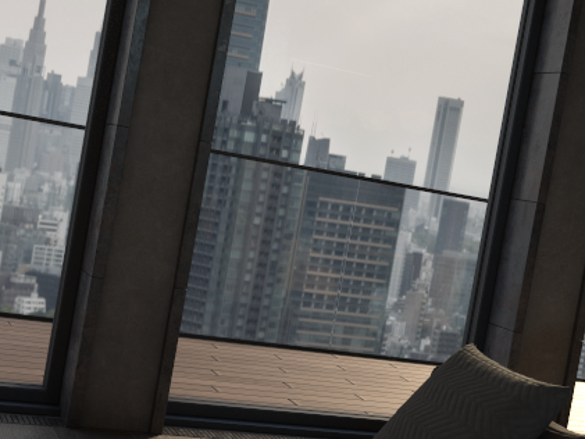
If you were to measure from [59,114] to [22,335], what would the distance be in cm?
91

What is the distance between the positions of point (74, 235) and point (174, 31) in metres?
0.93

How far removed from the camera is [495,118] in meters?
5.74

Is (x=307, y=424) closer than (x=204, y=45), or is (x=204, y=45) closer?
(x=204, y=45)

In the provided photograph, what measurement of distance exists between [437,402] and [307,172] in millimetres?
2671

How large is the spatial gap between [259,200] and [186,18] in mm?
883

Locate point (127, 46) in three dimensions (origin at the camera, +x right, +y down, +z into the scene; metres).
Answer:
(-0.64, -0.68, 4.95)

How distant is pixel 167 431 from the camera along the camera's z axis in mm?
5128

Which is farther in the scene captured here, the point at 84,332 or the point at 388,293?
the point at 388,293

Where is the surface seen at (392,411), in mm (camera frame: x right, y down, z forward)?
(467, 900, 5708)

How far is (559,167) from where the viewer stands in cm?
556

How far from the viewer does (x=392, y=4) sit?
5.53m

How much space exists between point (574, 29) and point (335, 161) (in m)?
1.24

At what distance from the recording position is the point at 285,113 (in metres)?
5.42

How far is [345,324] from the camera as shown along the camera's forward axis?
559 cm

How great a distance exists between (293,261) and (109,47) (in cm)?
121

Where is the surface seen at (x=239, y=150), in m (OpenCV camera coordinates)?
(-0.22, -0.30, 5.37)

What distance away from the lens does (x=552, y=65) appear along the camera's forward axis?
5568 mm

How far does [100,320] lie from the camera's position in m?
4.97

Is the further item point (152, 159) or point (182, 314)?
point (182, 314)

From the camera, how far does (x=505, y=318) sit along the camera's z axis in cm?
563
